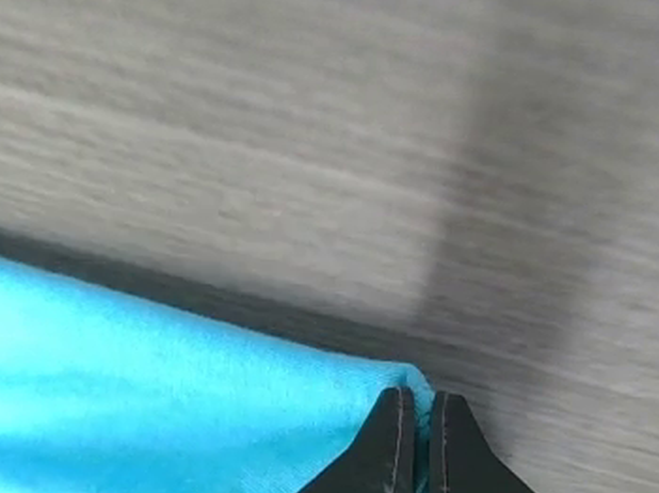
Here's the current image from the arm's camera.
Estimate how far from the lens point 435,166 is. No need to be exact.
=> 0.16 metres, roughly.
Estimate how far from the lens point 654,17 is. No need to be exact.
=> 0.14 metres, roughly.
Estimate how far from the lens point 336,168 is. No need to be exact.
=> 0.16 metres, roughly.
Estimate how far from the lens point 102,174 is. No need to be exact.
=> 0.17 metres, roughly.
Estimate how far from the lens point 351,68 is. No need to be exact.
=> 0.16 metres, roughly.
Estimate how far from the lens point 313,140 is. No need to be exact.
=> 0.16 metres, roughly.
